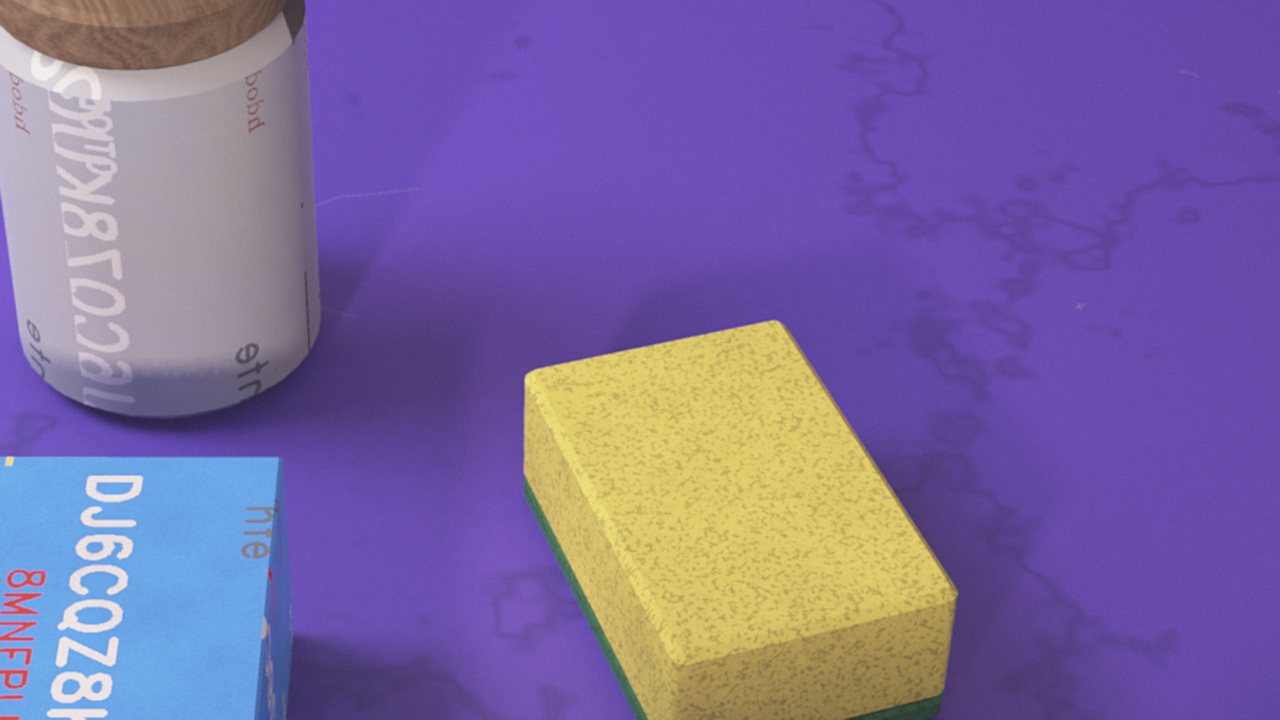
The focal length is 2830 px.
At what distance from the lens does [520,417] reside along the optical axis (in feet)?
2.355

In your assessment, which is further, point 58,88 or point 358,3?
point 358,3

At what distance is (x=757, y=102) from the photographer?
32.78 inches

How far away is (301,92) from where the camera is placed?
68.0 cm

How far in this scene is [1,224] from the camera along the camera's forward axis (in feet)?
2.539

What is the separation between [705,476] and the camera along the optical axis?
2.110 ft

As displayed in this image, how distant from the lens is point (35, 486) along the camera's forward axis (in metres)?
0.610

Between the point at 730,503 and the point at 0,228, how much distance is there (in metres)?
0.248

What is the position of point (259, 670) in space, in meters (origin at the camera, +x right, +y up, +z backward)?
(-0.077, -0.063, -0.570)

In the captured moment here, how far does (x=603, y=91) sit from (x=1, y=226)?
180mm

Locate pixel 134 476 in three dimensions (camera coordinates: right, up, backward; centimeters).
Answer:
(-11.0, -2.5, -61.3)

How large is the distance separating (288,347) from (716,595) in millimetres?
156

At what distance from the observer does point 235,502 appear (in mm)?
608

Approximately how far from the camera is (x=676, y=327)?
74.8 centimetres

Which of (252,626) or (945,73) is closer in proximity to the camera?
(252,626)

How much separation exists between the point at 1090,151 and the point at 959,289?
0.080m

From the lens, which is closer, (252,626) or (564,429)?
(252,626)
